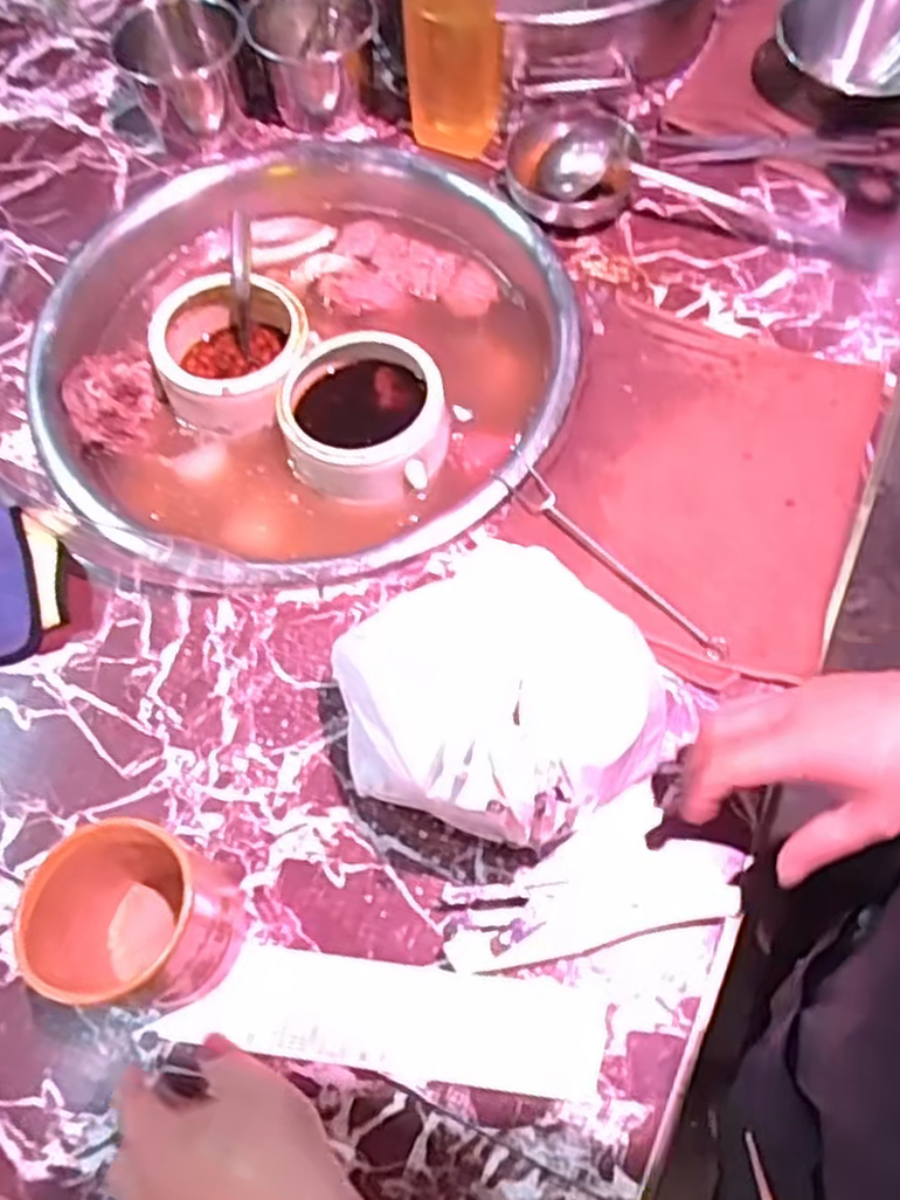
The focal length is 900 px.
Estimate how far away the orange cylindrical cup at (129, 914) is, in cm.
49.4
